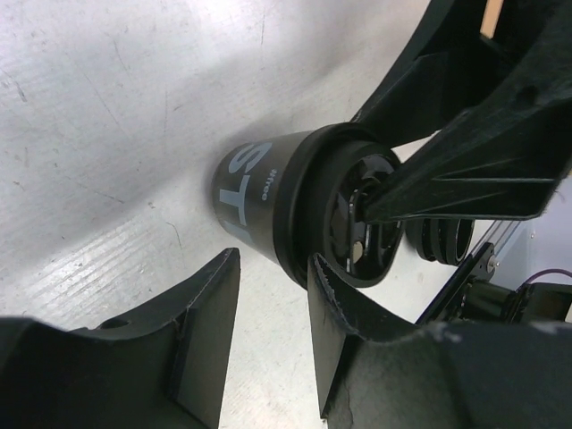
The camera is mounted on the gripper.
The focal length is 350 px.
Estimate depth: point (492, 97).
Answer:
5.1 in.
Estimate depth: point (531, 21).
Answer:
5.6 in.
Estimate depth: point (493, 44).
Answer:
6.5 in.
